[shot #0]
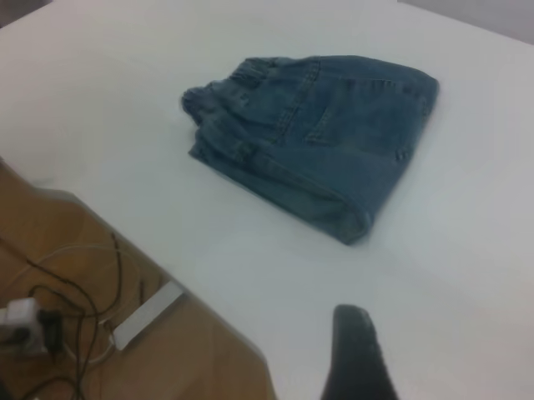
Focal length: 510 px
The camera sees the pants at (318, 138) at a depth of 59.1cm.
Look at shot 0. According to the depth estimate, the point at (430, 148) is 57.8cm from the camera.
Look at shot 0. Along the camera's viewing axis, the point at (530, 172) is 53.9cm out.
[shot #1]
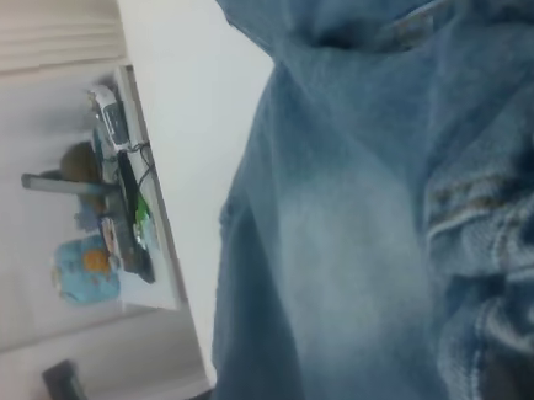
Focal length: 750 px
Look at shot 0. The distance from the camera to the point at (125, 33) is 80.6cm.
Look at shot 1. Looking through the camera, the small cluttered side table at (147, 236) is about 182.6cm away.
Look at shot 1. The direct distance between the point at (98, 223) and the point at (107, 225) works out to 18.4cm.
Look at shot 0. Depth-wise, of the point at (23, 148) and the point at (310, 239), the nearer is the point at (310, 239).
